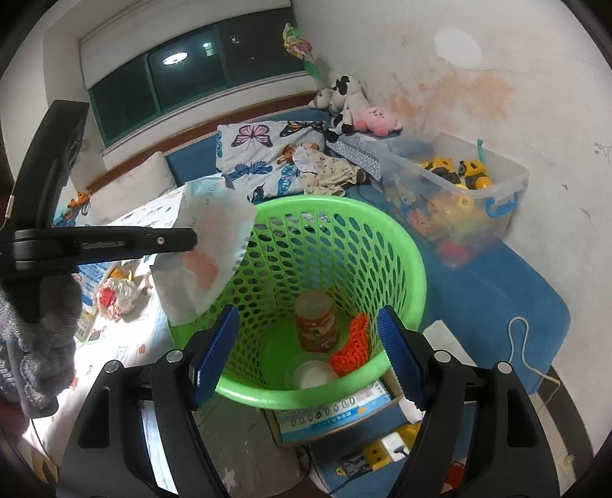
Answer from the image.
depth of the small jar: 33.0 cm
estimated width of the small jar: 6.0 cm
